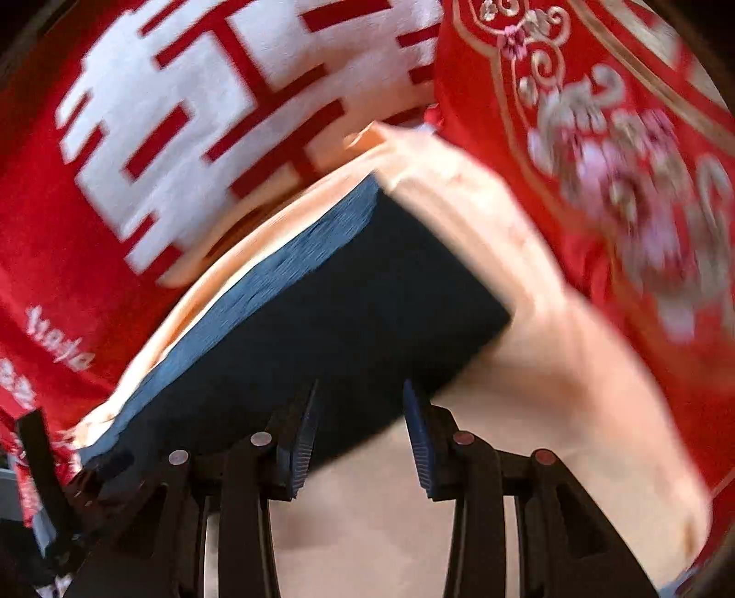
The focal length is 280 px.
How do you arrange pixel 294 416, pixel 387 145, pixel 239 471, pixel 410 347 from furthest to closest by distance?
pixel 387 145, pixel 410 347, pixel 294 416, pixel 239 471

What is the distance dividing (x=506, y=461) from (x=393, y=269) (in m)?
0.115

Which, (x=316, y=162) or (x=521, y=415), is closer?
(x=521, y=415)

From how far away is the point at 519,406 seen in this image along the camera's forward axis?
0.373 feet

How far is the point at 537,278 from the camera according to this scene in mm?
126

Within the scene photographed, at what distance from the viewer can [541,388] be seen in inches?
4.40

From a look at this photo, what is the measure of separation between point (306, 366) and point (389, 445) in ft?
0.214

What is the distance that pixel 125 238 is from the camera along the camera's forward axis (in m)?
0.179

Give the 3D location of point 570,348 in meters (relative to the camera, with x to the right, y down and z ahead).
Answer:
(0.101, 0.019, 0.110)

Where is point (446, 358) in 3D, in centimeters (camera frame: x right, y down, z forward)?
(4.2, 2.4, 13.5)

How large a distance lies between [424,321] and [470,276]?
3.4 cm

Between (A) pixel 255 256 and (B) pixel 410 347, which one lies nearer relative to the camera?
(B) pixel 410 347

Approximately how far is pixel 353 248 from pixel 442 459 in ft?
0.433

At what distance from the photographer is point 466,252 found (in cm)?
14.6

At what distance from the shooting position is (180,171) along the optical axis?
166 millimetres

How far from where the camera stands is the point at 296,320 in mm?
172

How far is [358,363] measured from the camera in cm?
15.1

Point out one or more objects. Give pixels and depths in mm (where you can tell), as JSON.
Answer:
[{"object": "red embroidered cushion", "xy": [619, 161]}, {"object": "cream cloth", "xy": [528, 391], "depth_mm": 114}, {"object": "pants", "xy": [343, 313], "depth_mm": 162}]
